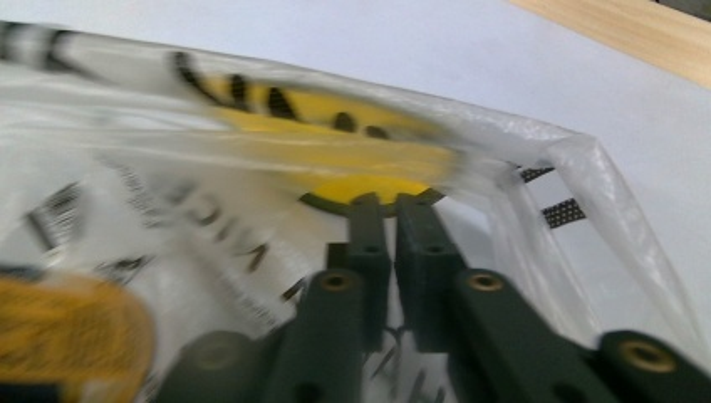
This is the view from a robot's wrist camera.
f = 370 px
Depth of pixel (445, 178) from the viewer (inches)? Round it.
Approx. 6 inches
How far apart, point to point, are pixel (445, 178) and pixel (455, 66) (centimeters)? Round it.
Approx. 7 centimeters
